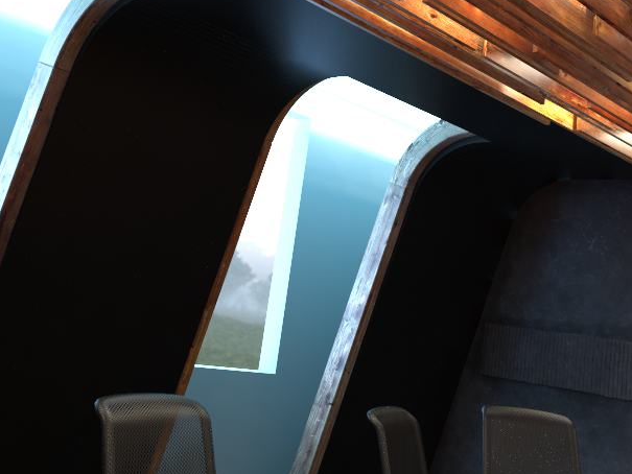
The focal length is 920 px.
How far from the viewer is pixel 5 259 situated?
5.02 metres

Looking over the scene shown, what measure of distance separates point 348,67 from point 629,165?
290 cm

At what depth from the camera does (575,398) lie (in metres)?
7.95

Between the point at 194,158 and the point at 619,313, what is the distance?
3998 millimetres

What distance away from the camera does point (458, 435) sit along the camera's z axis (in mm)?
8613

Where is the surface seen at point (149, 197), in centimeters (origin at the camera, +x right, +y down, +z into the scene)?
(-101, -24, 556)

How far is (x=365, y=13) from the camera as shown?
4.21 meters

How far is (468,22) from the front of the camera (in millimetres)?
4023

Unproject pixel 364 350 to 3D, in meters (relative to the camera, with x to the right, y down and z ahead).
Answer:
(0.38, 0.88, 7.52)

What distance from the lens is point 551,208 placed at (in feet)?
27.3

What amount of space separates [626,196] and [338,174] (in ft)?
8.21

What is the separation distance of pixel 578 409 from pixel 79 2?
533cm

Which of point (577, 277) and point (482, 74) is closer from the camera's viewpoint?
point (482, 74)

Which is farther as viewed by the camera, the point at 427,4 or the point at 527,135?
the point at 527,135

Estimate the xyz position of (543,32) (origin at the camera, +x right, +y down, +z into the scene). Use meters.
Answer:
(1.03, -0.92, 4.08)

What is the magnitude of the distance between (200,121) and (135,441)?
3121mm

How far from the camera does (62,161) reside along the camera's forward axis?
199 inches

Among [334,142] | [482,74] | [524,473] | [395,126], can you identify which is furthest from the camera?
[395,126]

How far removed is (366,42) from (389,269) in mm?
2854

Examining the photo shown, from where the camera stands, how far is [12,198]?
195 inches

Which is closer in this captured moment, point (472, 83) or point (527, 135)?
point (472, 83)

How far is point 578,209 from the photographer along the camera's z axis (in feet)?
26.7

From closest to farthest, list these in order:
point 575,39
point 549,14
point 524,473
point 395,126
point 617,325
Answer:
point 549,14 < point 575,39 < point 524,473 < point 617,325 < point 395,126
